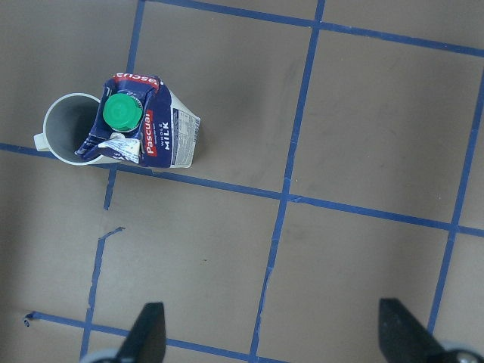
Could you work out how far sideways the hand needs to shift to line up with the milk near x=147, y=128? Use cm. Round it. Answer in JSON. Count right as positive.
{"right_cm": -10}
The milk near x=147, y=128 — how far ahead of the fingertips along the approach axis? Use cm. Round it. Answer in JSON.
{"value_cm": 17}
